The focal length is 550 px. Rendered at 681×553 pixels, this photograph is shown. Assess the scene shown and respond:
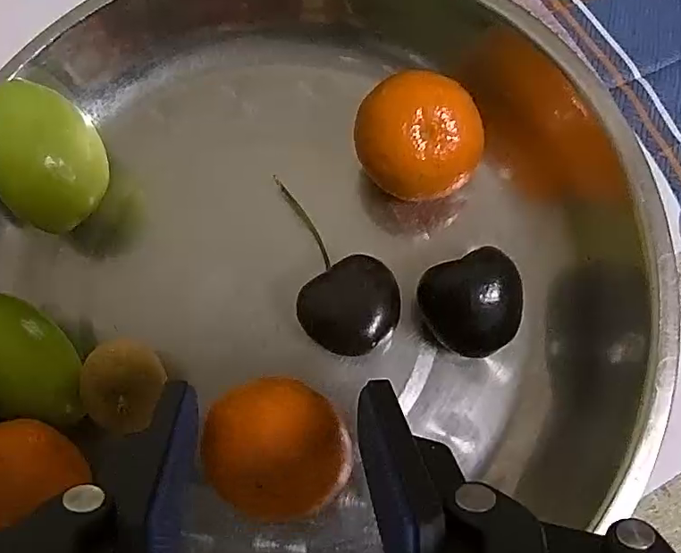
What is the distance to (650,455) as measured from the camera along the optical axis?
111 millimetres

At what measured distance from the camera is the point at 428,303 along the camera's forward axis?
144mm

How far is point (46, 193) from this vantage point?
0.493 feet

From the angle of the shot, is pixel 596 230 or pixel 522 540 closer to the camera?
pixel 522 540

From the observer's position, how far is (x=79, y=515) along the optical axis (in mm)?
70

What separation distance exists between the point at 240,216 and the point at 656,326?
0.126 metres

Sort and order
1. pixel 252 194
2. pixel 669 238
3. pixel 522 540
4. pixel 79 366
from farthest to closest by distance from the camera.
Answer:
pixel 252 194
pixel 79 366
pixel 669 238
pixel 522 540

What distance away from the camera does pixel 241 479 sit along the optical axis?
11.8 centimetres

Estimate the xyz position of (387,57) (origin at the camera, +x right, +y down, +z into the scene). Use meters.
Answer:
(0.017, -0.074, 0.175)

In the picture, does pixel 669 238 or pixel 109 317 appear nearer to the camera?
pixel 669 238

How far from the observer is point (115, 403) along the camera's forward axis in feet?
0.452

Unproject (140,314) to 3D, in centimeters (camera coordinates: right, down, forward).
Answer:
(-6.3, 1.3, 16.6)

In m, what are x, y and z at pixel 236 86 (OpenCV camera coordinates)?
(-0.036, -0.067, 0.182)

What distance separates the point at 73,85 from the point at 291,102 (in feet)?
0.261

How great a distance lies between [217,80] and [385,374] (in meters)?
0.116

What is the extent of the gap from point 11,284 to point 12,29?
0.132 metres

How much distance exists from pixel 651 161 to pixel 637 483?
109 mm

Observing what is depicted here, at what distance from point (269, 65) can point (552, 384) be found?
0.140m

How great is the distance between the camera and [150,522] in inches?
2.91

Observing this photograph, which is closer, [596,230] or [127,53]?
[596,230]

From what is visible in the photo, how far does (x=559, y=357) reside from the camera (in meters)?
0.147

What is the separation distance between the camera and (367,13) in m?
0.169

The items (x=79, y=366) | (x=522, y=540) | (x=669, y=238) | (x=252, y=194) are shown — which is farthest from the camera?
(x=252, y=194)
